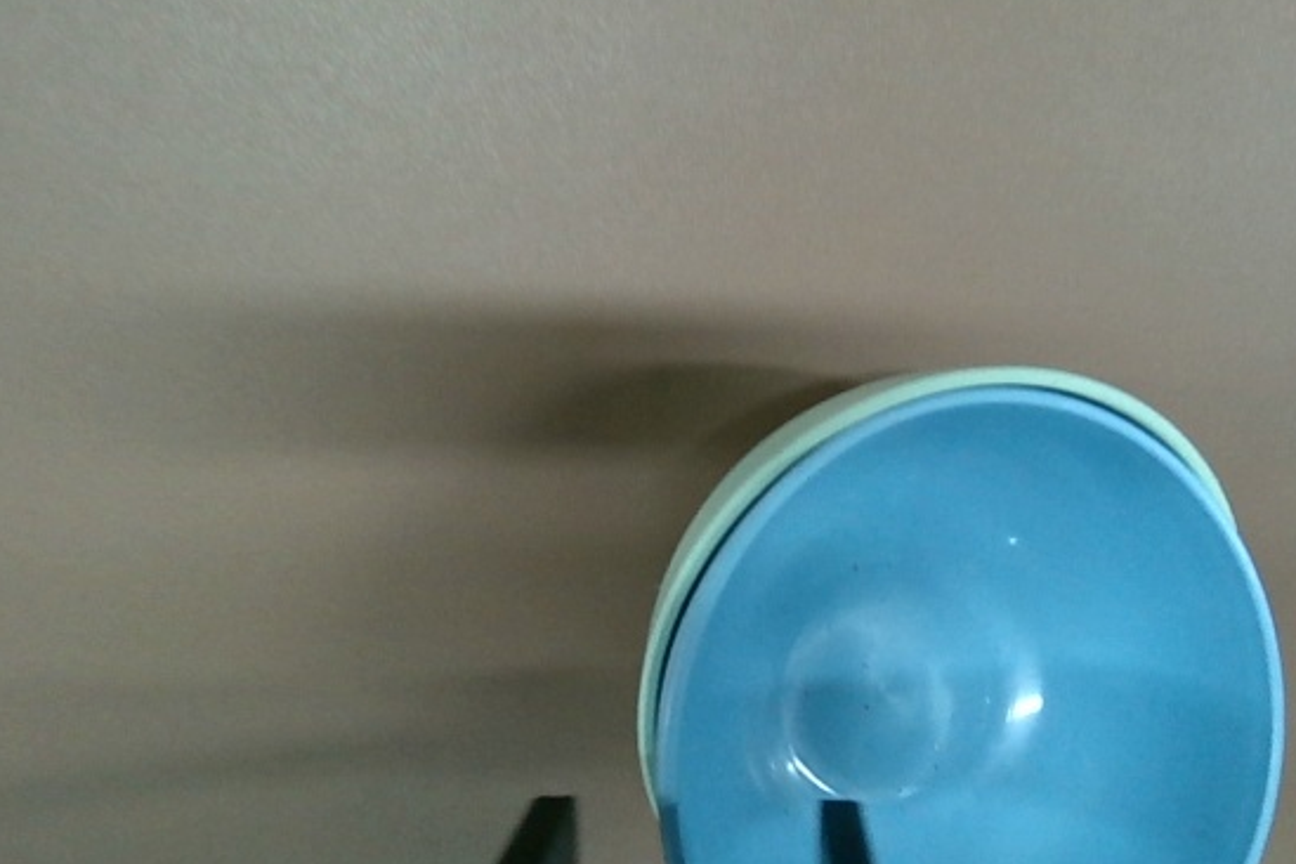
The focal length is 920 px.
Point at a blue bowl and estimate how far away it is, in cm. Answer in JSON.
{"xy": [978, 624], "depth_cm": 21.6}
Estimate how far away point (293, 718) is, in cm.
21.0
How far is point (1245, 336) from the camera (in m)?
0.237
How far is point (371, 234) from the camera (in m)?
0.180
